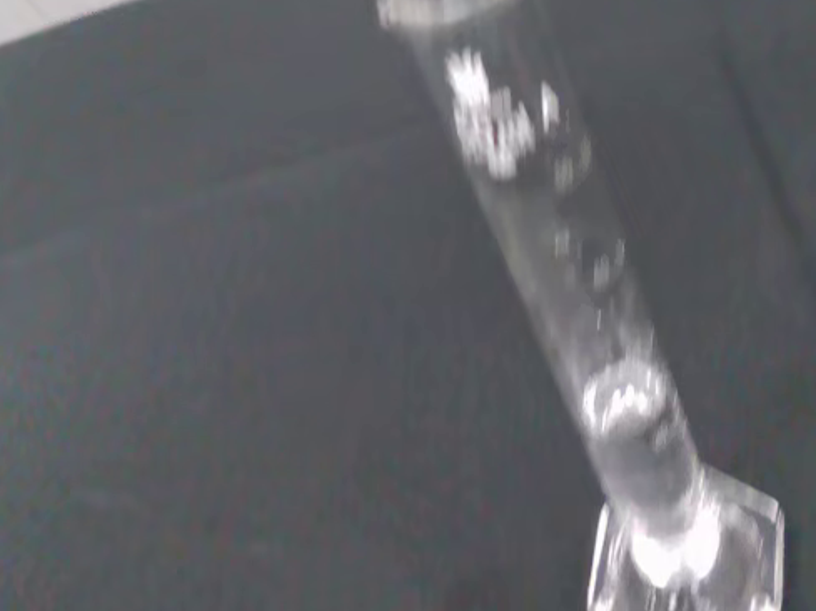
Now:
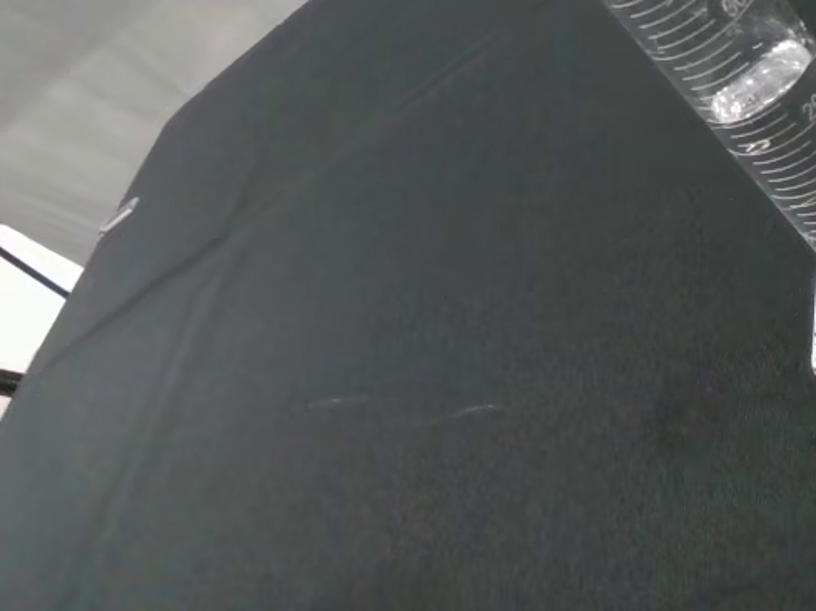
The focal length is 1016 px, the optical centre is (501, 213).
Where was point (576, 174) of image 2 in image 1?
[390, 332]
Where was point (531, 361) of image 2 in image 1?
[326, 515]
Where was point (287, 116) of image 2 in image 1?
[64, 140]
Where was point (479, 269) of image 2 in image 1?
[280, 400]
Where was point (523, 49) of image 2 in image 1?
[346, 174]
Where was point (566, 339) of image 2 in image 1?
[364, 503]
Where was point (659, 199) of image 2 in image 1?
[468, 387]
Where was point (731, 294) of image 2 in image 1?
[523, 504]
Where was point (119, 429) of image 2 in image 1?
out of view
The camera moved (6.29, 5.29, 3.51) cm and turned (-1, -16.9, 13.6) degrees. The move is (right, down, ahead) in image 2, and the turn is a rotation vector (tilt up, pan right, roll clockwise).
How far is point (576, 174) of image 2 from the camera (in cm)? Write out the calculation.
Match in image 1: (390, 332)
Lens distortion: small
With the camera's turn undone = (390, 332) rotated by (1, 16.9, -13.6) degrees = (719, 303)
Disparity in x = 719 - 576 = 143 px
Pixels from centre = 719 - 501 = 218 px
Depth = (focal length × move right - pixels from centre × move ahead) / disparity = (1016 × 6.29 - 218 × 3.51) / 143 = (6390.64 - 765.18) / 143 = 5625.46 / 143 = 39.3 cm
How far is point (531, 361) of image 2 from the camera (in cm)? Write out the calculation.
Match in image 1: (326, 515)
Lens distortion: small
With the camera's turn undone = (326, 515) rotated by (1, 16.9, -13.6) degrees = (699, 494)
Disparity in x = 699 - 531 = 168 px
Pixels from centre = 699 - 501 = 198 px
Depth = (focal length × move right - pixels from centre × move ahead) / disparity = (1016 × 6.29 - 198 × 3.51) / 168 = (6390.64 - 694.98) / 168 = 5695.66 / 168 = 33.9 cm
